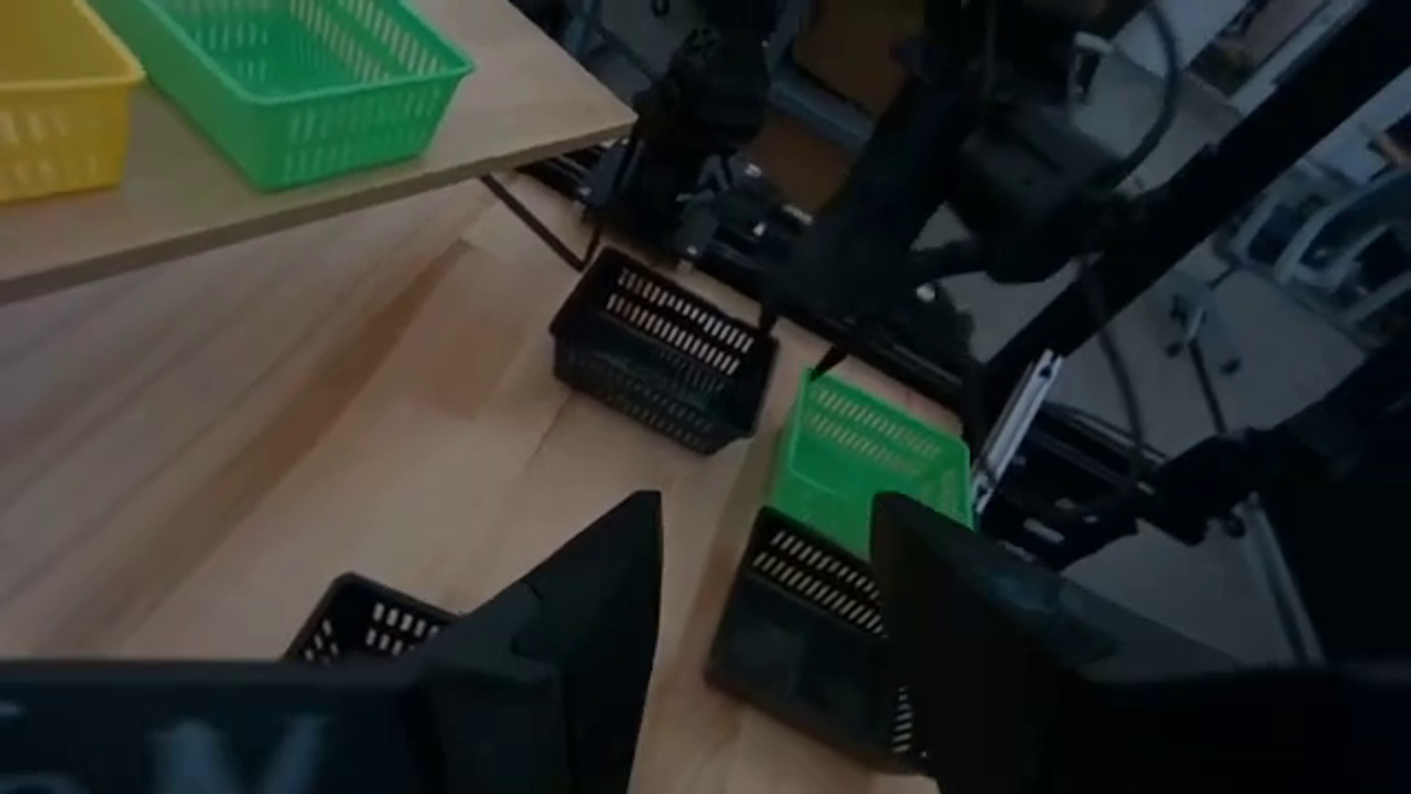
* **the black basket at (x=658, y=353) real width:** 16 cm
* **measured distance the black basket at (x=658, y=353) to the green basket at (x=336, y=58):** 29 cm
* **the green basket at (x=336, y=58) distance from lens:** 39 cm
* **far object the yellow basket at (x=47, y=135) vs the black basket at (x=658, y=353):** The black basket
